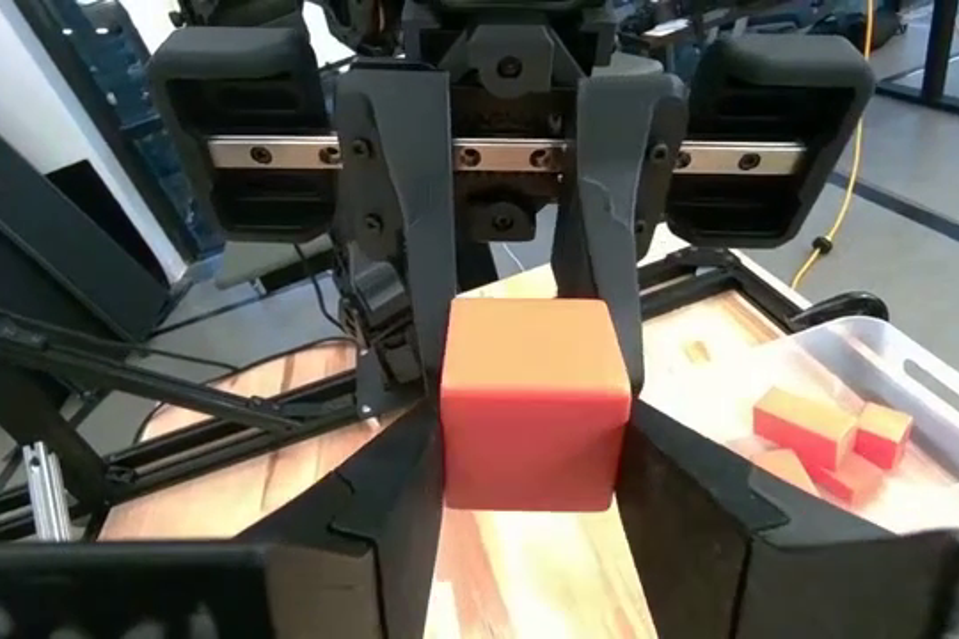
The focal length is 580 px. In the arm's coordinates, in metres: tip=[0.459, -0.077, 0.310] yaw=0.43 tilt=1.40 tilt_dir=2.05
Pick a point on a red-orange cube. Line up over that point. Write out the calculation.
Red-orange cube: pixel (533, 371)
Going straight down, the gripper lands at: (531, 419)
Gap right in the image ~ 0.003 m
Gap up in the image ~ -0.007 m (measured in the arm's xy plane; from this camera angle, the point appears above the landing spot)
Image right, in the arm's axes = (cos(yaw), sin(yaw)) = (cos(0.43), sin(0.43)) = (0.909, 0.417)
Image up, in the arm's axes = (-sin(yaw), cos(yaw)) = (-0.417, 0.909)
Move = gap right * image right + gap up * image up = 0.003 * (0.909, 0.417) + (-0.007) * (-0.417, 0.909) = (0.006, -0.005) m
Goal = tip + move = (0.459, -0.077) + (0.006, -0.005) = (0.465, -0.082) m
Length of the move = sqrt(0.006**2 + (-0.005)**2) = 0.008 m
Lined up before the move (within 0.02 m)? 0.008 < 0.02, so yes
